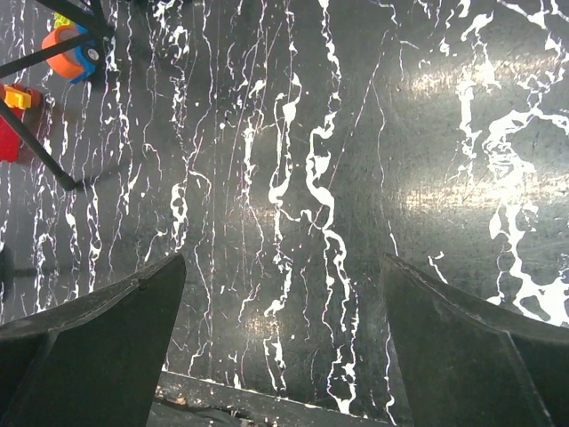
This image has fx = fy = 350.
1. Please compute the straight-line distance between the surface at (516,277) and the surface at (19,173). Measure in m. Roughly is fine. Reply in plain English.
The surface at (19,173) lies at a distance from the surface at (516,277) of about 0.71 metres.
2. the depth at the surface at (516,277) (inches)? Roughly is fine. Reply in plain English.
The distance between the lens and the surface at (516,277) is 9 inches.
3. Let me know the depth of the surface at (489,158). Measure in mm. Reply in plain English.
From where the picture was taken, the surface at (489,158) is about 234 millimetres away.
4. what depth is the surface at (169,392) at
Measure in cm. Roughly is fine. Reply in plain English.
Relative to the camera, the surface at (169,392) sits at a depth of 37 centimetres.
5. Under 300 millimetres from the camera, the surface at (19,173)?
Nope.
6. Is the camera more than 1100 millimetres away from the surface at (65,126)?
Nope.
